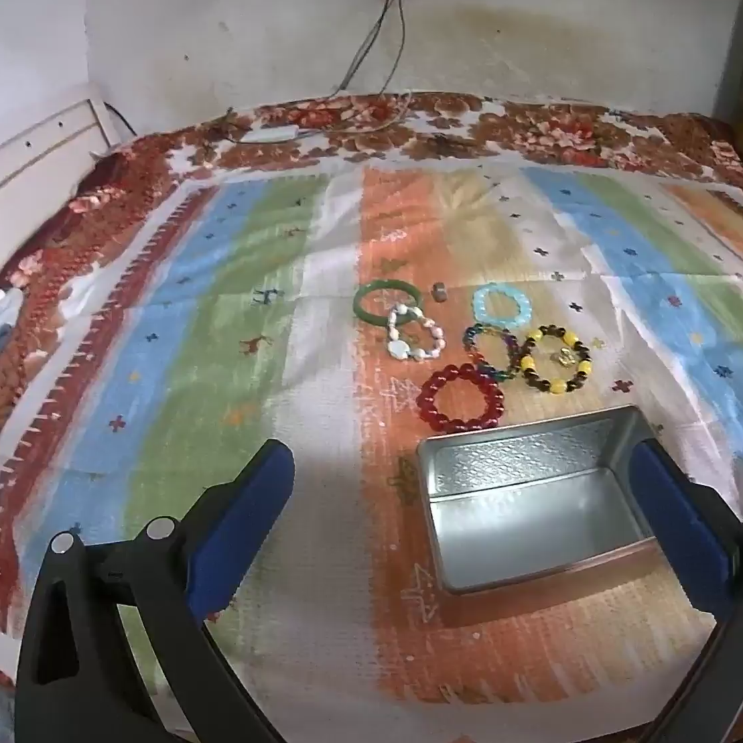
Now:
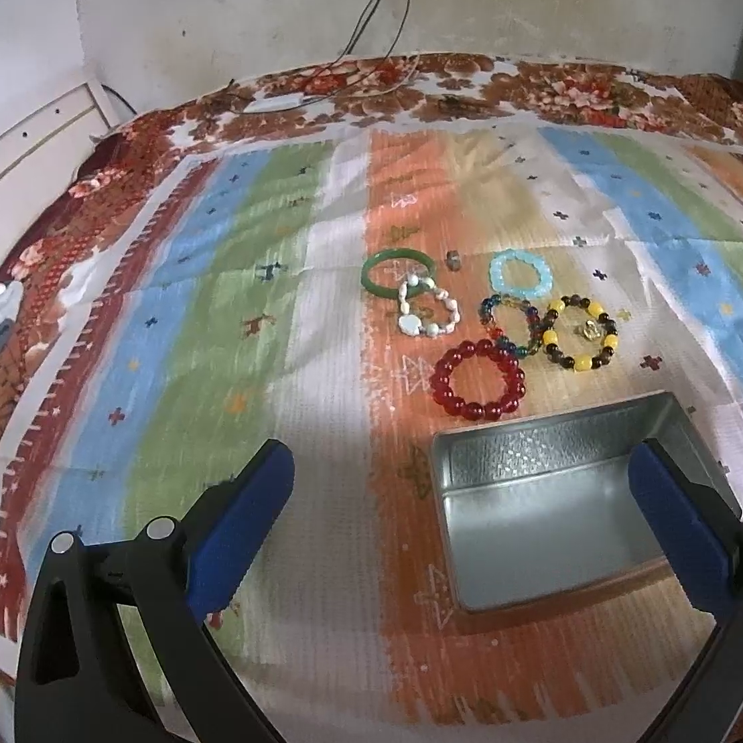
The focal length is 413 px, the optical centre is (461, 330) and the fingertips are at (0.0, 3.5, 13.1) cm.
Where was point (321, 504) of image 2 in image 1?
[315, 510]
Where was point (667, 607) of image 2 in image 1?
[640, 607]
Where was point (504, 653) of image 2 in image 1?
[485, 645]
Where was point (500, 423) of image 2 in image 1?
[483, 430]
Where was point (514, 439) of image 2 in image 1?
[493, 447]
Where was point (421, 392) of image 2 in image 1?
[408, 410]
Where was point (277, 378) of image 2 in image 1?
[274, 394]
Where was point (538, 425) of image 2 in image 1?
[517, 434]
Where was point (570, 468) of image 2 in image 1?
[545, 479]
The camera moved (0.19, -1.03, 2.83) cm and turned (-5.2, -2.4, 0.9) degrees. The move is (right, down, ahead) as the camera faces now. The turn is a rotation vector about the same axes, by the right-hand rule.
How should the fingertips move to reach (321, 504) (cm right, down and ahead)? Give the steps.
Match in image 1: (315, 510)
Lens distortion: too large to triangulate
Depth ~ 22.7 cm
Right of the camera ~ -8.6 cm
Down from the camera ~ 10.7 cm
From the fingertips = (right, down, depth) - fingertips = (-8.6, 10.7, 22.7) - (0.0, 3.5, 13.1) = (-8.6, 7.2, 9.6) cm
Between the fingers? no
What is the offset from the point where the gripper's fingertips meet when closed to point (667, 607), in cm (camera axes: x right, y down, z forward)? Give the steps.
Match in image 1: (640, 607)
Lens distortion: too large to triangulate
Depth ~ 17.6 cm
Right of the camera ~ 11.9 cm
Down from the camera ~ 16.0 cm
From the fingertips = (right, down, depth) - fingertips = (11.9, 16.0, 17.6) - (0.0, 3.5, 13.1) = (11.9, 12.5, 4.5) cm
Between the fingers? no
